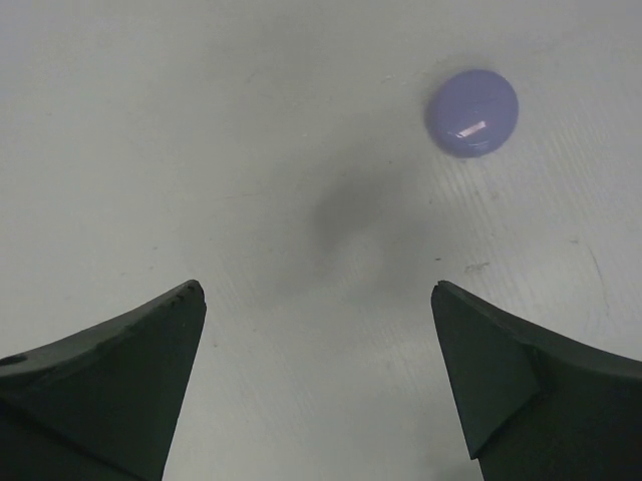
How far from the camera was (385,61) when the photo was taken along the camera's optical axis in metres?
0.25

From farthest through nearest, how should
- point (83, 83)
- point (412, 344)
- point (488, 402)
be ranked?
point (83, 83) > point (412, 344) > point (488, 402)

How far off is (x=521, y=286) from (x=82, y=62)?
1.148 feet

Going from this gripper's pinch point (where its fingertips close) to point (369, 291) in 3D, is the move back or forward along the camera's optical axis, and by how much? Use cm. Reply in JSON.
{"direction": "forward", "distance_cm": 12.1}

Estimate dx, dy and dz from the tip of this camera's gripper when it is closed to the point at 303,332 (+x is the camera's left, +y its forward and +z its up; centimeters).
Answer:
(1.3, 13.6, -4.7)

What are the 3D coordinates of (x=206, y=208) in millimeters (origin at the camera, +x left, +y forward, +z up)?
(85, 286, 25)

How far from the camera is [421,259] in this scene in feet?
0.85

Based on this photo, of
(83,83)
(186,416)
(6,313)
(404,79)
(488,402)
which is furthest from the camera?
(6,313)

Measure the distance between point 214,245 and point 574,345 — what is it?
244 millimetres

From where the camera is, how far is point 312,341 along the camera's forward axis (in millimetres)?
285

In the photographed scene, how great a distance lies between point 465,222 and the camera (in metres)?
0.25

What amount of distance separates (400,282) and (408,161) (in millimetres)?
80

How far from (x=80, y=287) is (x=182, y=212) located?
11.6cm

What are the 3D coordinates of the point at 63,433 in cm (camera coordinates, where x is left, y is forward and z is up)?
(4.6, 6.9, -3.4)

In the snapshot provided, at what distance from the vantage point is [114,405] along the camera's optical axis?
86 mm

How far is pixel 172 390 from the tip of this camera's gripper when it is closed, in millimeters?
61

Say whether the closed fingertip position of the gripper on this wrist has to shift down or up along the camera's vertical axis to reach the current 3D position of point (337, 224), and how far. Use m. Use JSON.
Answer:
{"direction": "up", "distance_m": 0.030}

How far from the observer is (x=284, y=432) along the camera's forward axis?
30.2 centimetres

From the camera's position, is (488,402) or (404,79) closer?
(488,402)

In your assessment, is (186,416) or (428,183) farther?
(186,416)

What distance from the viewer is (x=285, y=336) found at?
28.9 centimetres

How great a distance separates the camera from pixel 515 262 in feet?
0.81

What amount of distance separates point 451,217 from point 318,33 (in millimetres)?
148

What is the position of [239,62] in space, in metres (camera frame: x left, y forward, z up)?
(0.057, 0.265, 0.124)

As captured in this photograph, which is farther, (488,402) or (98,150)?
(98,150)

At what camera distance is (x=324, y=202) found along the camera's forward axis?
0.27m

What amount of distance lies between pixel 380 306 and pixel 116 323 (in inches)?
7.69
